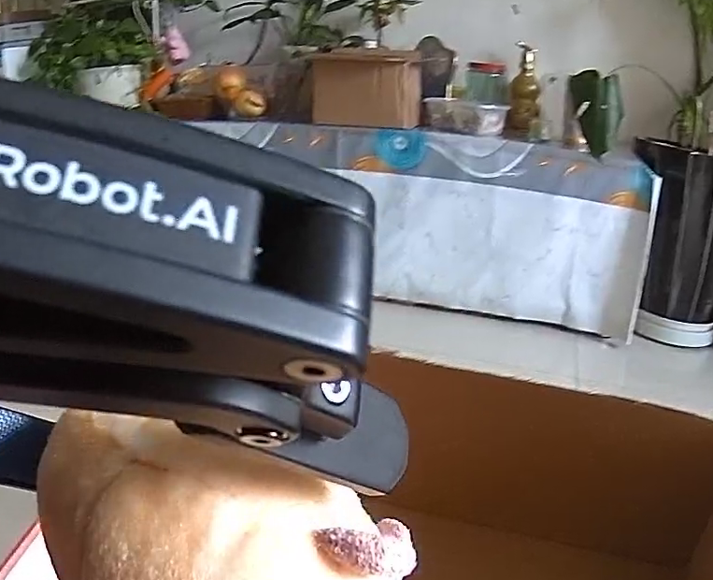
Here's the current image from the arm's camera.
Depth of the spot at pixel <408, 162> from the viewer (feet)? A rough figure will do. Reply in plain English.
The camera is 5 feet from the spot at pixel <408, 162>.
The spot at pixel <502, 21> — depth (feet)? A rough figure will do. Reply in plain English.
About 6 feet.
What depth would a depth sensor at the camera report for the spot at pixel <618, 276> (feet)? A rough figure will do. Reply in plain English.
About 5 feet.
